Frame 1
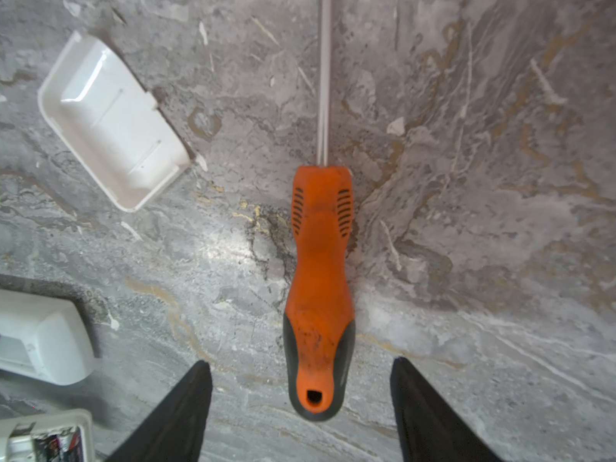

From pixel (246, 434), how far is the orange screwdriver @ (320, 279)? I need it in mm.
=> 140 millimetres
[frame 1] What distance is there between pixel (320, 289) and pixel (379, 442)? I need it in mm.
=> 116 millimetres
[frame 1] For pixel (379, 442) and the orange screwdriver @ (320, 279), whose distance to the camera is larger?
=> pixel (379, 442)
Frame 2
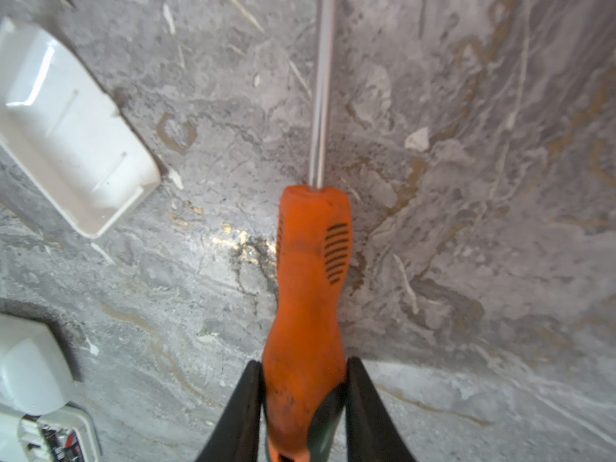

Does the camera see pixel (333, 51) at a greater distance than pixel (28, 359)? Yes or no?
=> no
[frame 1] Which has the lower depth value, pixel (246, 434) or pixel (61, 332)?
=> pixel (61, 332)
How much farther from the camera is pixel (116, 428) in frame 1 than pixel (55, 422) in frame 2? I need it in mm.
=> 32 millimetres
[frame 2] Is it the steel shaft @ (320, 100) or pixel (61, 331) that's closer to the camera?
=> the steel shaft @ (320, 100)
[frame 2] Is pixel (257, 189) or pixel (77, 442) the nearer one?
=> pixel (257, 189)
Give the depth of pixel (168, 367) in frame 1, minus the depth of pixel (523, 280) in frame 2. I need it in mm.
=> 79 millimetres
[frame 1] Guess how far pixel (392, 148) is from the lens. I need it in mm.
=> 96 millimetres
